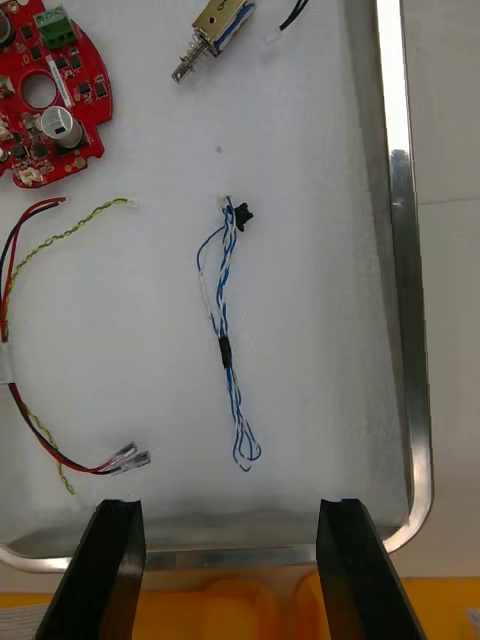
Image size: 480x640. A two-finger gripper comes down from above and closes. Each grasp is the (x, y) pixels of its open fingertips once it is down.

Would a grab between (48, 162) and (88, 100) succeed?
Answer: Yes

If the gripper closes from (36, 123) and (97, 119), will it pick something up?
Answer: Yes

